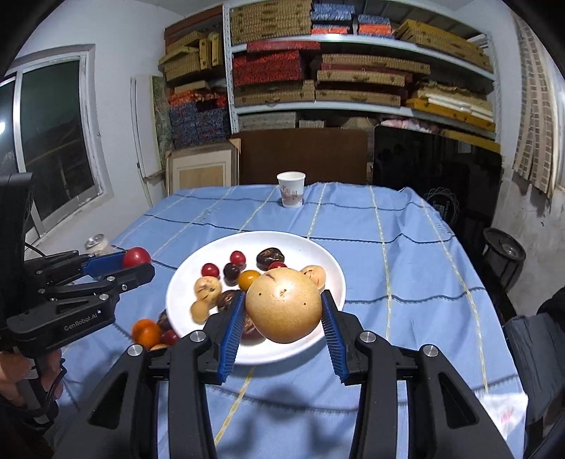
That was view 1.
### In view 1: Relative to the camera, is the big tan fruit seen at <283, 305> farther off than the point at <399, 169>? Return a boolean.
false

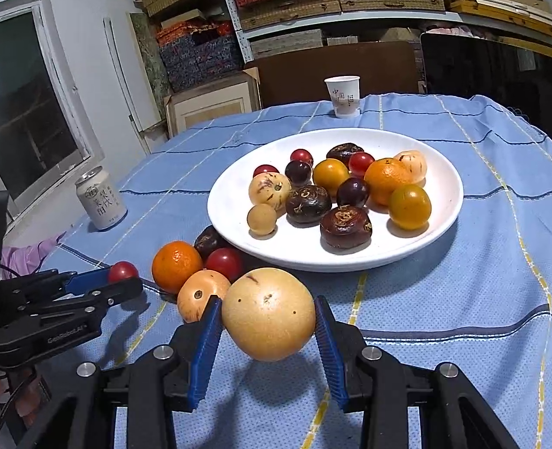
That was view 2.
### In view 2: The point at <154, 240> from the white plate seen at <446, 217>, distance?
about 30.7 centimeters

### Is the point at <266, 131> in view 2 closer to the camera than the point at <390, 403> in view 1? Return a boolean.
false

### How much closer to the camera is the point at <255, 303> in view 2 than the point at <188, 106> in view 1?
123.3 centimeters

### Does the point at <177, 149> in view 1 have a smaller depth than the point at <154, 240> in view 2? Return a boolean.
false

